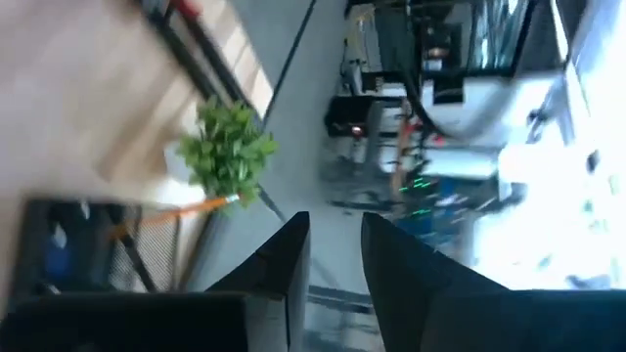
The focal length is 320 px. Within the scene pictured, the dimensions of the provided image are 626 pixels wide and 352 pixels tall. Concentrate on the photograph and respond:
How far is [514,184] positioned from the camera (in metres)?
3.567

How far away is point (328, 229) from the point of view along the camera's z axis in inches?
145.51

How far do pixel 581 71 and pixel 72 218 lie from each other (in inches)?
179.40

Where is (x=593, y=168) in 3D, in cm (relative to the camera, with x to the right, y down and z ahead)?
(291.8, -4.7, 326.5)

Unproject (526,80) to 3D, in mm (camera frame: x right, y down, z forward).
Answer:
(2580, -1109, 3783)

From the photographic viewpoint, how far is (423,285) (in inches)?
2.54

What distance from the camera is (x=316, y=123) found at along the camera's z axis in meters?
3.293

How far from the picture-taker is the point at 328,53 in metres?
3.526

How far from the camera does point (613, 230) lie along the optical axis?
10.000 ft

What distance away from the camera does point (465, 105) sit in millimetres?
3911

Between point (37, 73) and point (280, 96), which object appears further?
point (280, 96)

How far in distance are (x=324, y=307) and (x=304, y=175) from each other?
1248 mm

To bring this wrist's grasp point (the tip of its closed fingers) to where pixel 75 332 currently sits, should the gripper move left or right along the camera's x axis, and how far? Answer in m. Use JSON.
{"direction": "left", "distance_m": 0.036}

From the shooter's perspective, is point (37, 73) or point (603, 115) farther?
point (603, 115)

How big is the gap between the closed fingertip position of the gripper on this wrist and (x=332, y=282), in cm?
401.0

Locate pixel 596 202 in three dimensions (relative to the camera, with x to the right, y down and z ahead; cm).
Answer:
(292.0, 30.5, 323.4)

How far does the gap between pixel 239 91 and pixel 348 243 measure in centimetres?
412.9

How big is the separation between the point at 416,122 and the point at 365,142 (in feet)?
2.614

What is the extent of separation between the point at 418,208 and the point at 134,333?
381.7 cm

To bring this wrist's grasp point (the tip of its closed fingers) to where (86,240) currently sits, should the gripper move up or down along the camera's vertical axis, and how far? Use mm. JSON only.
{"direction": "down", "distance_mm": 52}

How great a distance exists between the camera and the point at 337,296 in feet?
9.104

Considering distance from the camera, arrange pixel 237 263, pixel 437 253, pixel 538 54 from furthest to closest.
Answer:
pixel 538 54, pixel 237 263, pixel 437 253

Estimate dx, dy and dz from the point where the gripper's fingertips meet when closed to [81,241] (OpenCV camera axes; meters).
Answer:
(-0.251, 0.053, 0.222)

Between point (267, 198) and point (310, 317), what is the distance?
1462 mm

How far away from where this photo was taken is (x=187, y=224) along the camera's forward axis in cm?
50.8

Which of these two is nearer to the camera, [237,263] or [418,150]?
[237,263]

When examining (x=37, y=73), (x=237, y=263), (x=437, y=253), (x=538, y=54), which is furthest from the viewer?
(x=538, y=54)
